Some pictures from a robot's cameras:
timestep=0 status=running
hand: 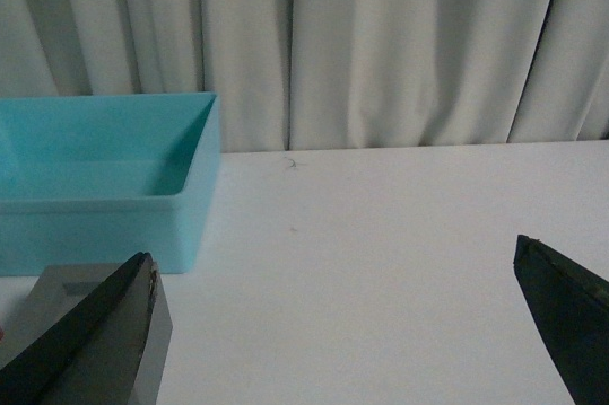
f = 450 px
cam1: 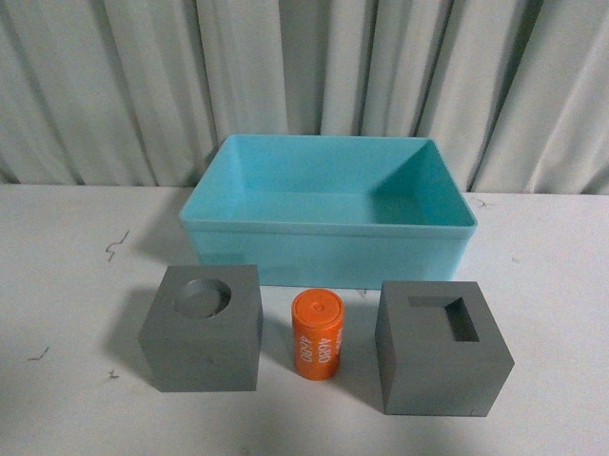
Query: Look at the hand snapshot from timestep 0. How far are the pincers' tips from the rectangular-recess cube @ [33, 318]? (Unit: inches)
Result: 11.8 inches
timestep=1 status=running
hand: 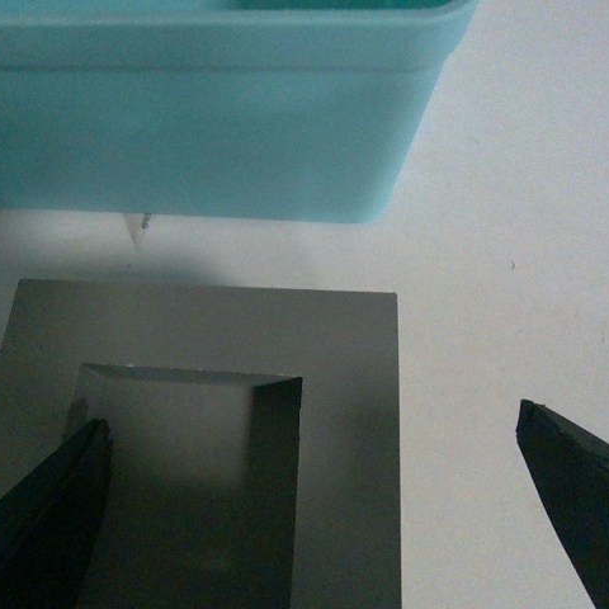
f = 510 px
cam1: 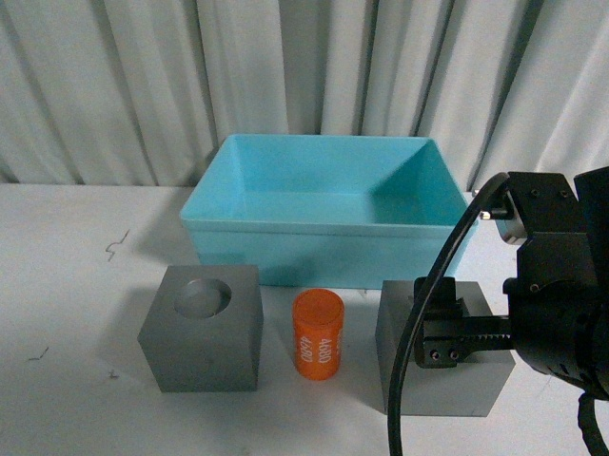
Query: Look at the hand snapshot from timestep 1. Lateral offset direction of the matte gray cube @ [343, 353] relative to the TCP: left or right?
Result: right
